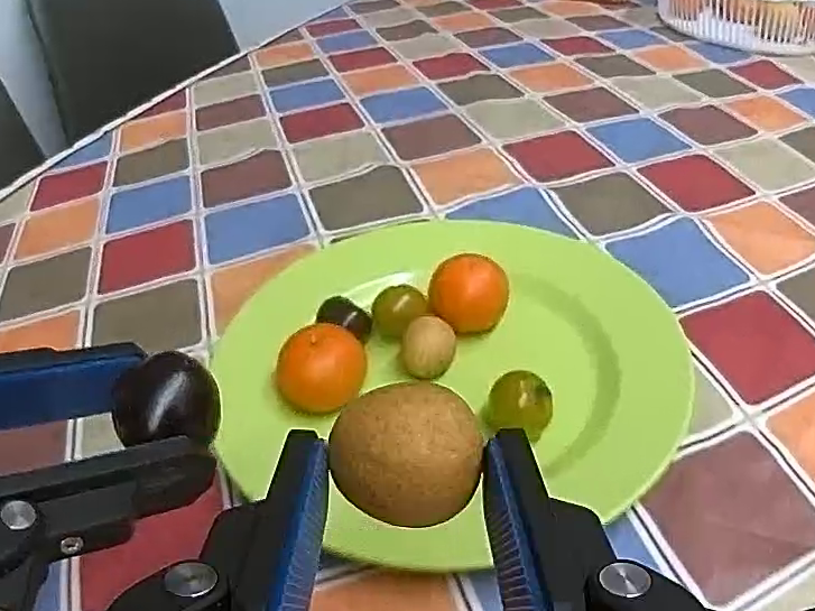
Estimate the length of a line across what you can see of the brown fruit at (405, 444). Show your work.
Actual size: about 2.6 cm
Endpoints: (405, 382), (405, 526)
Apparent size = 526 - 382 = 144 px
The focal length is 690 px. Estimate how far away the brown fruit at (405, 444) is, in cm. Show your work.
Depth = focal length * actual size / apparent size = 690 * 2.6 / 144 = 12.5 cm
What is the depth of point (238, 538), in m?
0.09
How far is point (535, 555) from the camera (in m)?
0.09
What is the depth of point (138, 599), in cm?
7.4
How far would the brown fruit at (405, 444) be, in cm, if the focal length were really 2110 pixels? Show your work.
Depth = focal length * actual size / apparent size = 2110 * 2.6 / 144 = 38.1 cm
